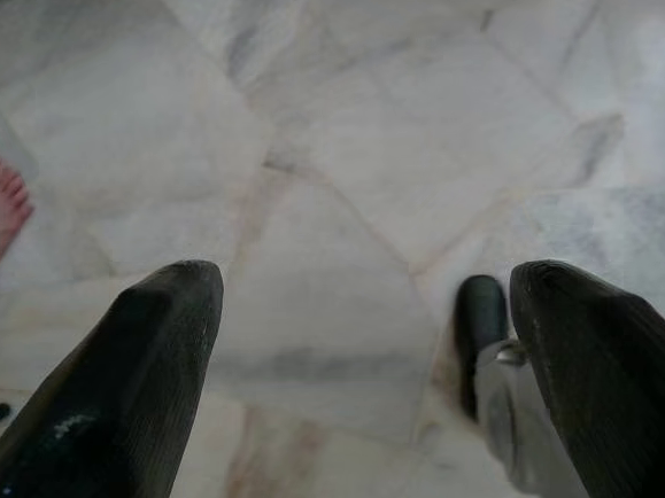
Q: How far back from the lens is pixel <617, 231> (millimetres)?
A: The camera is 639 mm from pixel <617, 231>.
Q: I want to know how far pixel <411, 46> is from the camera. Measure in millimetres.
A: Approximately 723 mm.
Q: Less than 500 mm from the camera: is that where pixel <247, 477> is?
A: No
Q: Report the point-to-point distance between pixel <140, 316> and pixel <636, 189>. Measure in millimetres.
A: I'd say 732 mm.
